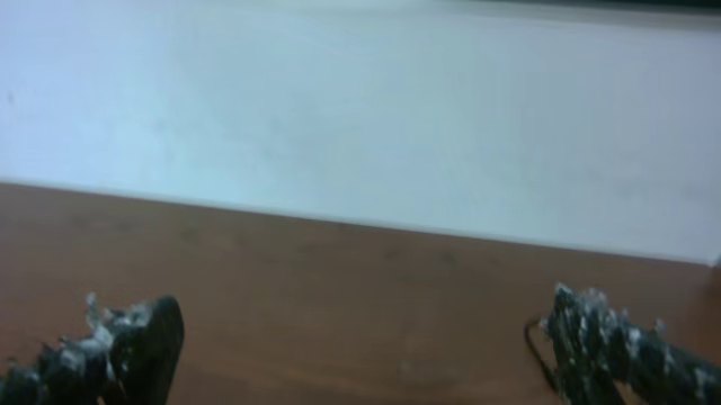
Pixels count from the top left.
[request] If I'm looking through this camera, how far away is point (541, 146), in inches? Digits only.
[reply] 22.6
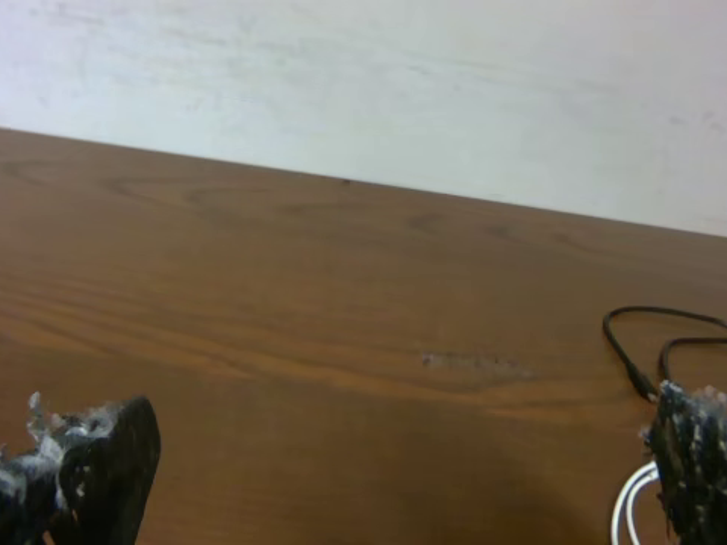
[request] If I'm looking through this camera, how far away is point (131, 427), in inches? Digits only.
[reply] 3.6
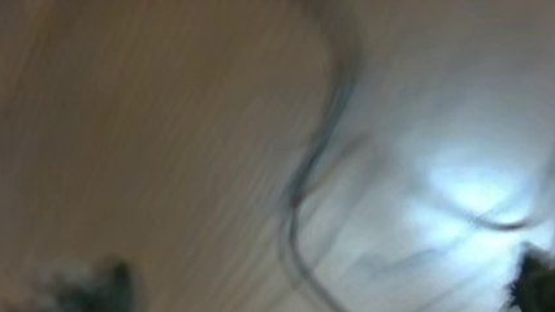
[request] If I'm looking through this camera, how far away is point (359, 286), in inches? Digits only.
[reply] 8.8
